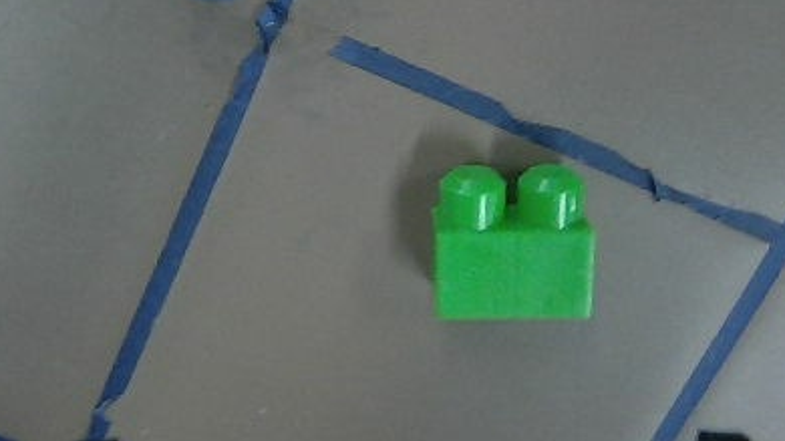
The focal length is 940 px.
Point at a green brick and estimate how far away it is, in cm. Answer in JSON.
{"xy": [516, 260], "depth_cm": 37.4}
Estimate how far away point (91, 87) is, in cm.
39.5
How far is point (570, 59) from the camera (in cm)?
38.4
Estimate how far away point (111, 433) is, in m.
0.441
